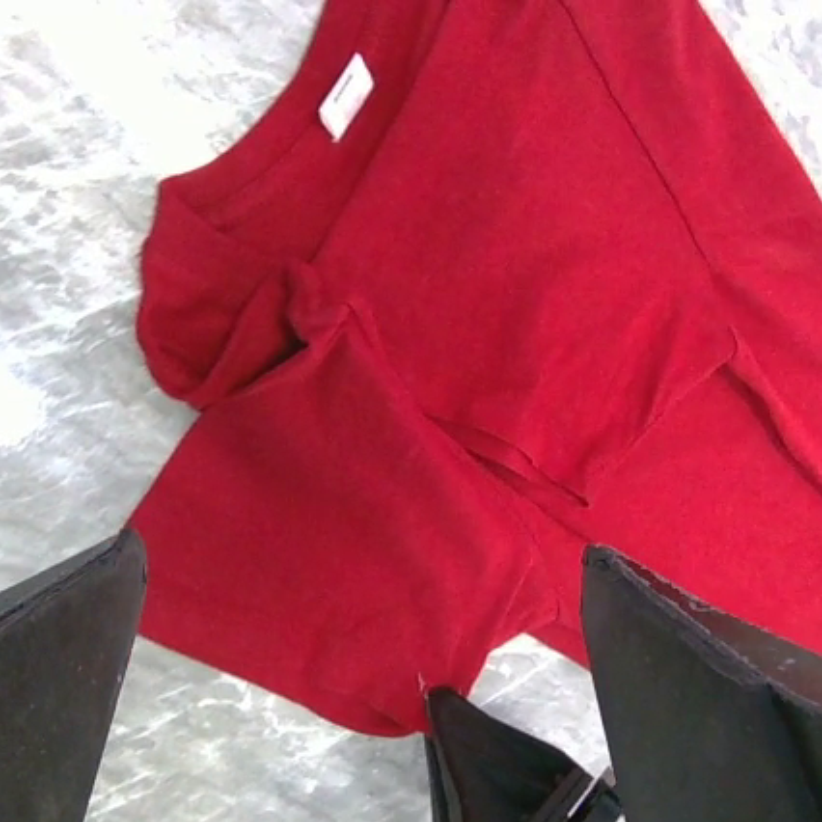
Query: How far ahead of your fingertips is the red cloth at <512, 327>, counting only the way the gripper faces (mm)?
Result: 184 mm
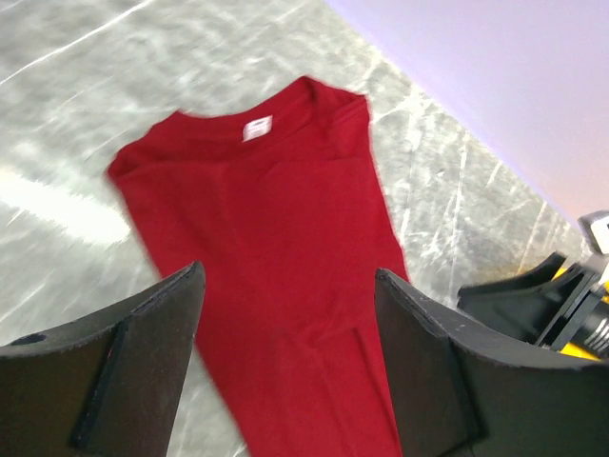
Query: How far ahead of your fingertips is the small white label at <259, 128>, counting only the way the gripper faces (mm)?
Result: 237 mm
